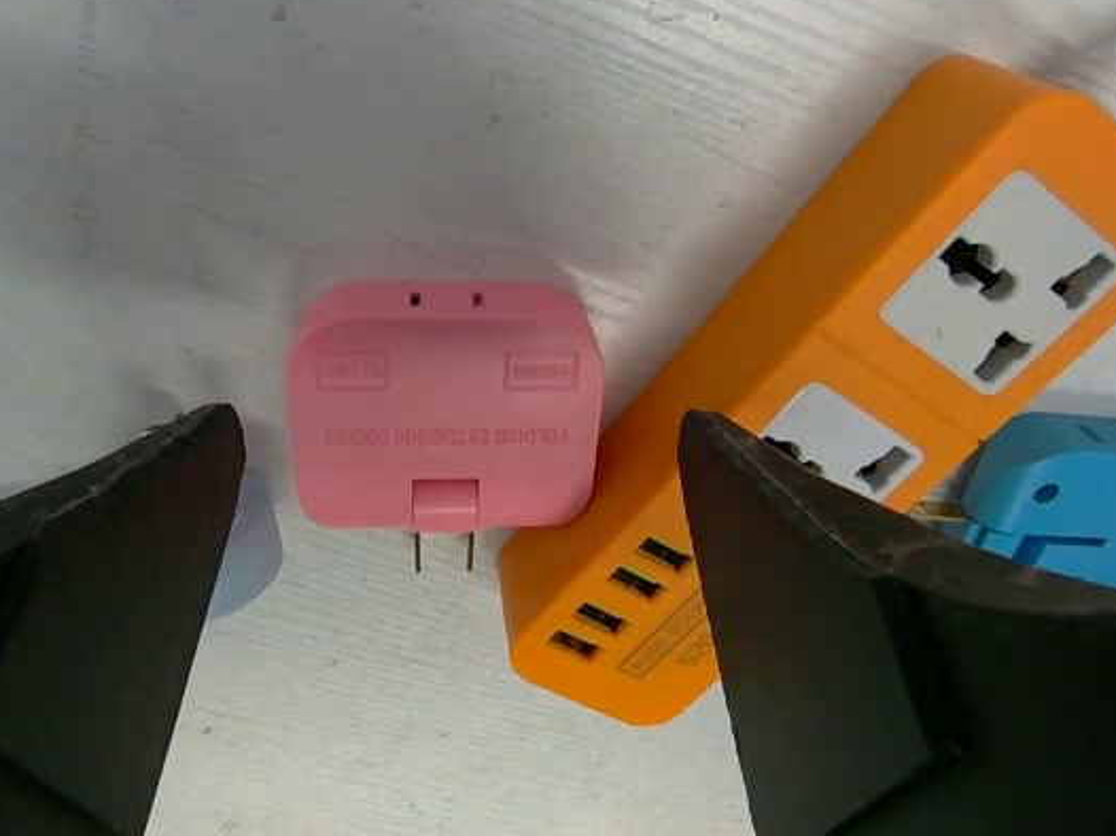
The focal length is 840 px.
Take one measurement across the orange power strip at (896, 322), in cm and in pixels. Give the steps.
Actual size ≈ 15.6 cm
Opposite edges: (538, 681), (1105, 114)
Apparent size = √((1105 - 538)² + (681 - 114)²) = 802 px
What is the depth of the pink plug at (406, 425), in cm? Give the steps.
Actual size ≈ 6.4 cm
Opposite edges: (291, 425), (599, 425)
Apparent size = 599 - 291 = 308 px
Distance = focal length × actual size / apparent size = 840 × 6.4 / 308 = 17.5 cm
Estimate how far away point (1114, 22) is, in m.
0.159
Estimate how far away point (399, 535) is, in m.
0.208
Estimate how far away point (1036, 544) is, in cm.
20.1
